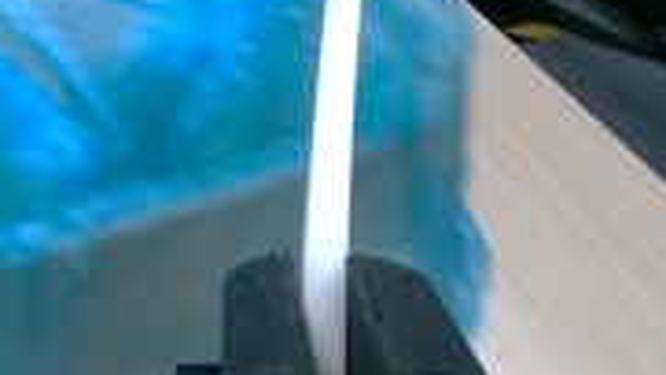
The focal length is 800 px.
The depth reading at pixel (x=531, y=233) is 61 cm.
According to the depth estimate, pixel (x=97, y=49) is 25 cm from the camera.
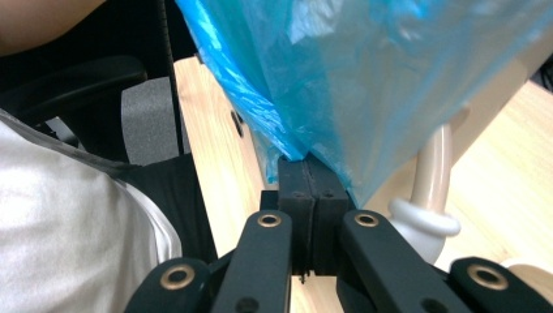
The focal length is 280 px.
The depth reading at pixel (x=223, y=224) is 34 cm.
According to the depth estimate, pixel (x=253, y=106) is 12 cm from the camera.
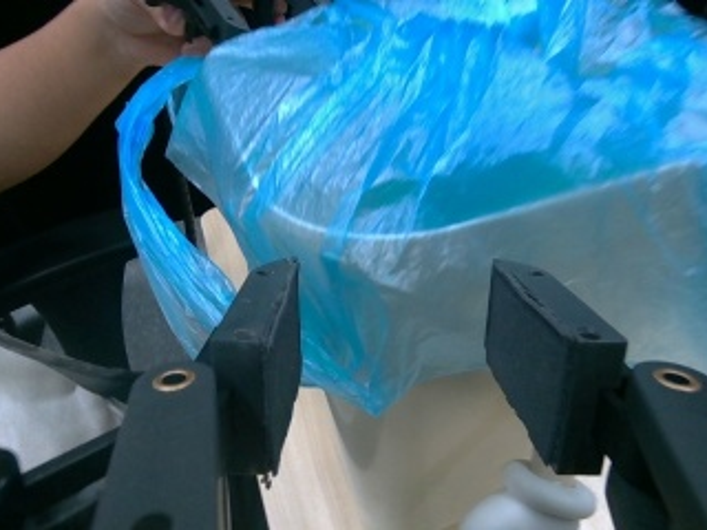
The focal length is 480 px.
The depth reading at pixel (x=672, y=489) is 5 cm.
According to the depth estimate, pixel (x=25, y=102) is 41 cm from the camera.
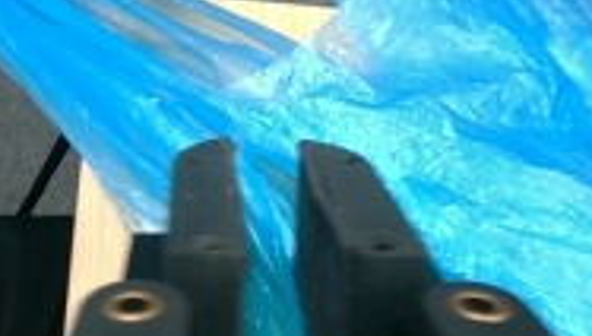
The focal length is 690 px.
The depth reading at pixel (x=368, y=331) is 8 cm.
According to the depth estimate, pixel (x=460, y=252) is 13 cm from the camera.
